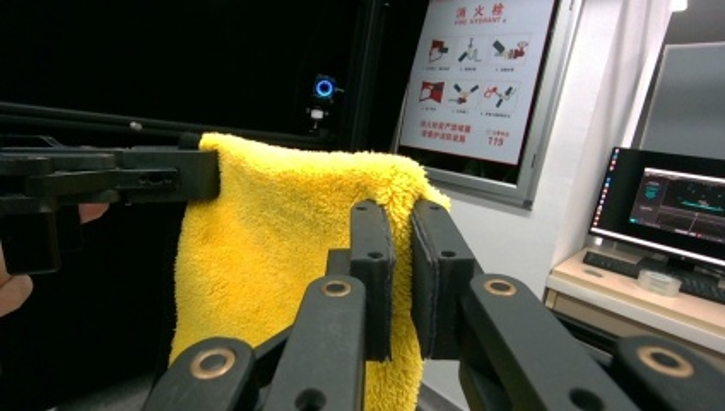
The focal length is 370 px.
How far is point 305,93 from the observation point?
52.16 inches

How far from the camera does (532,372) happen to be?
0.050m

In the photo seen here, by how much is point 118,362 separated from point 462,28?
1704 millimetres

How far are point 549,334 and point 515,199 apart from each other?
1293mm

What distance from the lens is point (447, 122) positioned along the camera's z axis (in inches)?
55.44

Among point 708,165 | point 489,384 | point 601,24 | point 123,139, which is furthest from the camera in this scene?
point 708,165

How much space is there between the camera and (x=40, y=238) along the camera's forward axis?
15.0 centimetres

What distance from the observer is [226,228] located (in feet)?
0.599

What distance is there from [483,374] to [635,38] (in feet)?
5.326

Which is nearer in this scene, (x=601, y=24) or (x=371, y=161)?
(x=371, y=161)

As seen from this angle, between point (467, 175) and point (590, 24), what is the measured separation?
0.583 metres

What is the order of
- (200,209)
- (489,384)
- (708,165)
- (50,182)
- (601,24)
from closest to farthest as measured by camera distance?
(489,384)
(50,182)
(200,209)
(601,24)
(708,165)

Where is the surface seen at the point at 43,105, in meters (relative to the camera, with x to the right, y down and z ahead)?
(-0.708, -0.222, 0.821)

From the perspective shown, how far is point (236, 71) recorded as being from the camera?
1122 mm

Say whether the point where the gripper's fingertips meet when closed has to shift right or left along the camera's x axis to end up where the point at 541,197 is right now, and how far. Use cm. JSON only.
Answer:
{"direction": "right", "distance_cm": 57.8}

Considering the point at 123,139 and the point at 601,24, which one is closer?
the point at 123,139

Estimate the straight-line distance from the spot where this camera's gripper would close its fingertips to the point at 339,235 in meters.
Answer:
0.026

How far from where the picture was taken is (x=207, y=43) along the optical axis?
1035 mm

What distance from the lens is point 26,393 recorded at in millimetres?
1131

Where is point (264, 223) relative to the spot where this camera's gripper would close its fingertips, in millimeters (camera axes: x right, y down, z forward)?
(-53, 2, 56)

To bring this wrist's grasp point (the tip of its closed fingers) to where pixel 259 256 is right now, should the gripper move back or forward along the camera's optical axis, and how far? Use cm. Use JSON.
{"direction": "forward", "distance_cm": 5.8}

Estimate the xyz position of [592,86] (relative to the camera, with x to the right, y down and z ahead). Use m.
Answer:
(0.690, -0.355, 1.103)

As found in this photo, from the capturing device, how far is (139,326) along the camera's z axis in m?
1.307

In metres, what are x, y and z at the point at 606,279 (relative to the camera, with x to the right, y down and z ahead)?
(0.777, 0.237, 1.174)

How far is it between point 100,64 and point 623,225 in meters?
1.758

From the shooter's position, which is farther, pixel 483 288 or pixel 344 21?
pixel 344 21

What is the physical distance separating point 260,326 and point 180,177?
0.255 feet
